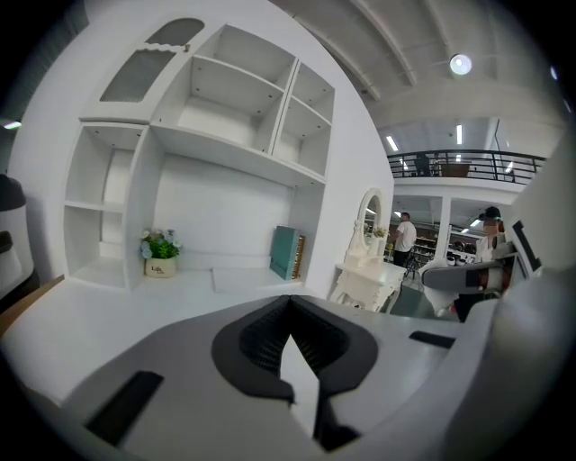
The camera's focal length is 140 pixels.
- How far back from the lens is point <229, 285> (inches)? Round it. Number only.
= 19
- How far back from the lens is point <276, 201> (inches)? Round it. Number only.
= 30
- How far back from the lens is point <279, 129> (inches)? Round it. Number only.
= 17
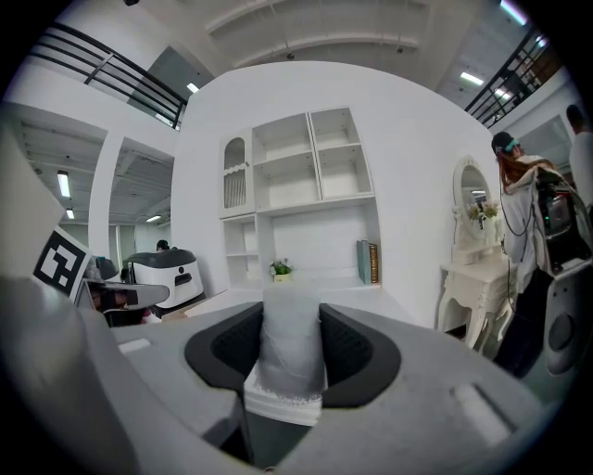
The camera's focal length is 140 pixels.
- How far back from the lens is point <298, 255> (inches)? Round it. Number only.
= 40
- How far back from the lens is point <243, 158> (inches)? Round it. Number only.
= 34
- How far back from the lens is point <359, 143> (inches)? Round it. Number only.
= 27
